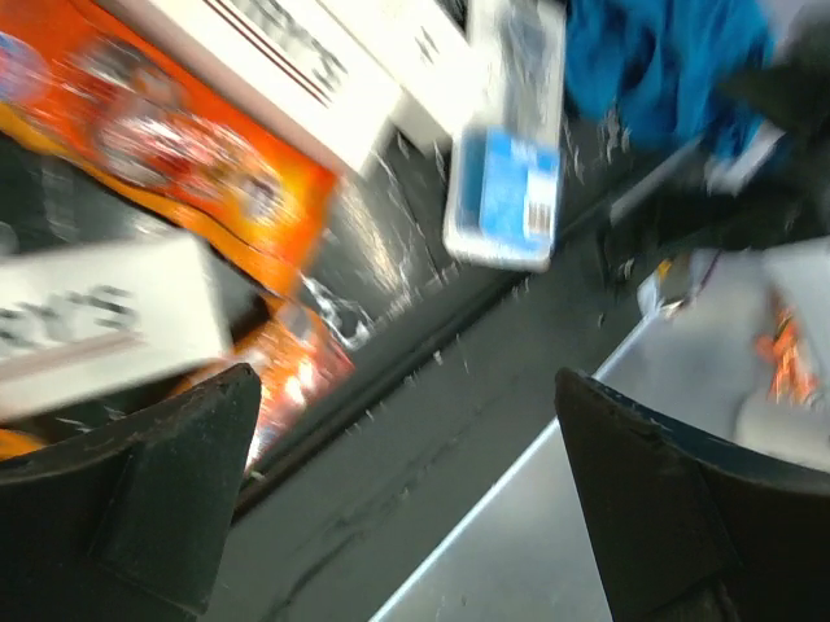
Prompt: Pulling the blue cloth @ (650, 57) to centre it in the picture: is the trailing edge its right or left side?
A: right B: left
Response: A

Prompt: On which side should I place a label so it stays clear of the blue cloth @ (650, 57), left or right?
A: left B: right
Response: A

